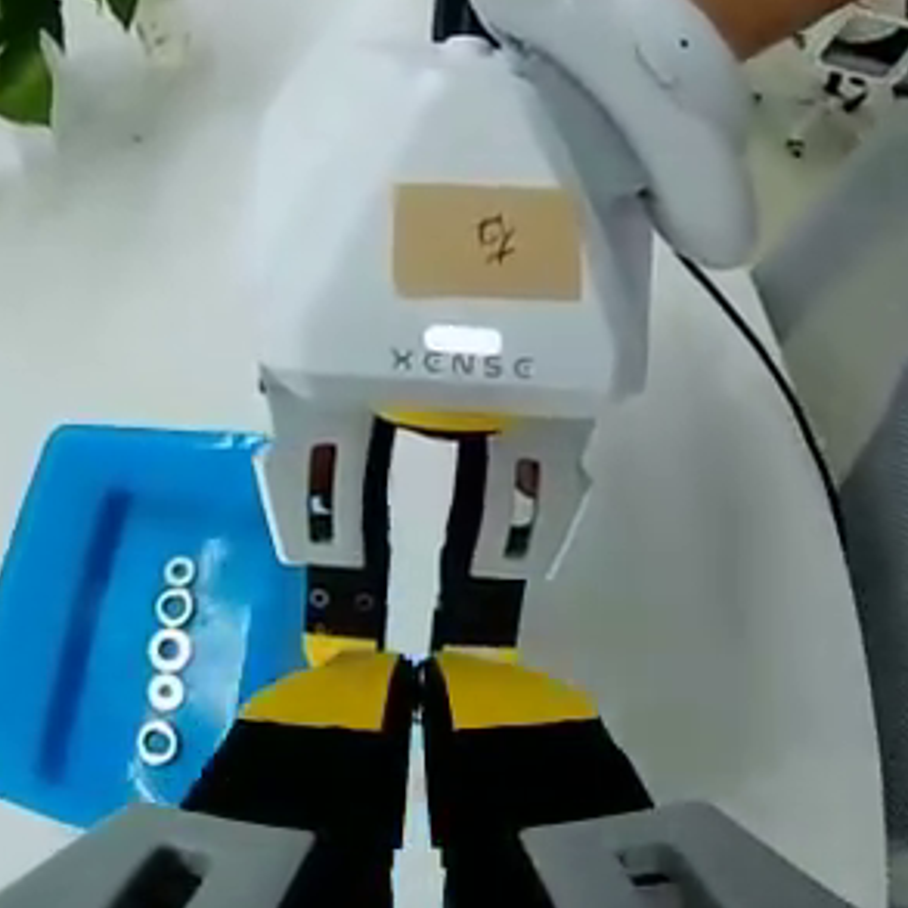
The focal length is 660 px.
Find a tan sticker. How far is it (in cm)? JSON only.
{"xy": [466, 240], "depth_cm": 8.7}
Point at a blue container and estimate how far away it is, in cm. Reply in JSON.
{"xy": [122, 503], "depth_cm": 29.4}
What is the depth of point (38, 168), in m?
0.519
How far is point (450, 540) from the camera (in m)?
0.167
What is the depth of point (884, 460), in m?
0.295
